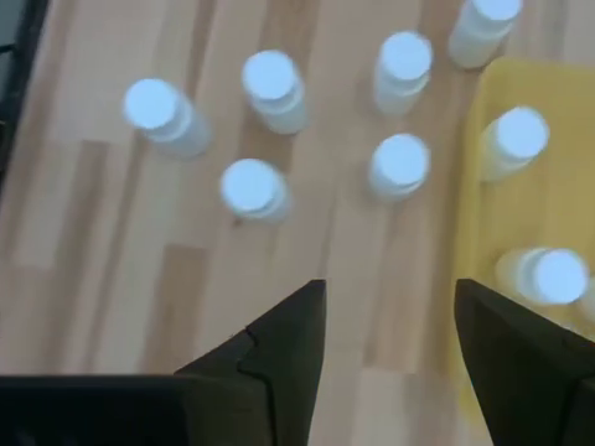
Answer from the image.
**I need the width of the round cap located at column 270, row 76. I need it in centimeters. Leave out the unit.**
3.8

